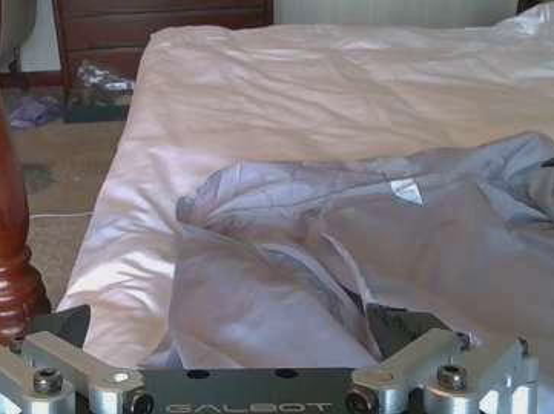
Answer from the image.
1. what is distance of the spot at (49, 141) to the camera
Report lengths in meters.
2.71 metres
2. Which of the spot at (157, 321) and the small white label @ (405, 193) is at the greater distance from the camera?
the small white label @ (405, 193)
3. From the camera, how far is the spot at (435, 117)? Report lengths in meters.
1.06 metres
4. camera to the spot at (65, 175) distance pls
Report lengths in meters.
2.37 metres
